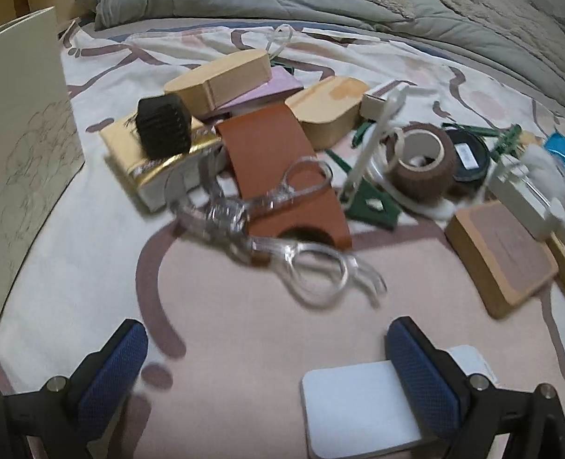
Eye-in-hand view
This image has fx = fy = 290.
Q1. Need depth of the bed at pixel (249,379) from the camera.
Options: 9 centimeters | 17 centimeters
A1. 9 centimeters

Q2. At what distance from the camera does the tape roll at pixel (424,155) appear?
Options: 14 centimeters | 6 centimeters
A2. 14 centimeters

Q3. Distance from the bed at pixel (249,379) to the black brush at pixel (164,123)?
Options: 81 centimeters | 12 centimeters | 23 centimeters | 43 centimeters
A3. 12 centimeters

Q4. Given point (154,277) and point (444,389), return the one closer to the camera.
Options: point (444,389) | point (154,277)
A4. point (444,389)

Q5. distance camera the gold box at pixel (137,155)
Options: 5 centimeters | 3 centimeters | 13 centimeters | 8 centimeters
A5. 13 centimeters

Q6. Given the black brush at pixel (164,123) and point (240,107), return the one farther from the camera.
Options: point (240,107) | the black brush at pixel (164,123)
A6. point (240,107)

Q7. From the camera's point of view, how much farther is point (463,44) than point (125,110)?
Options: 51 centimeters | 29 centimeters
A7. 29 centimeters

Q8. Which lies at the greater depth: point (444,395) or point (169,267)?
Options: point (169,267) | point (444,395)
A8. point (169,267)

